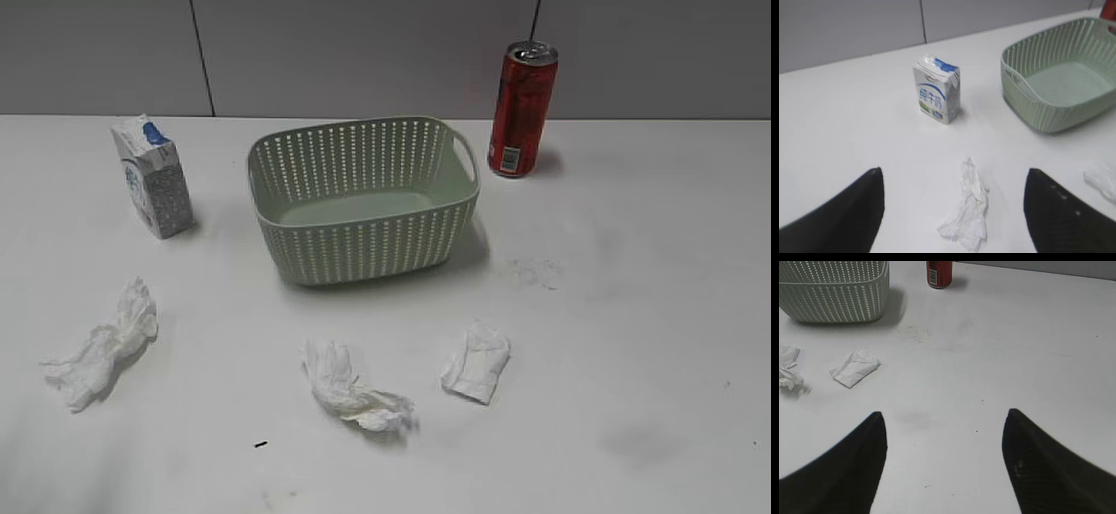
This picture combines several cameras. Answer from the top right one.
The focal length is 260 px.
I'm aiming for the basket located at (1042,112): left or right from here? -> Right
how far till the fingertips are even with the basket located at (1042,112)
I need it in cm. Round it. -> 21 cm
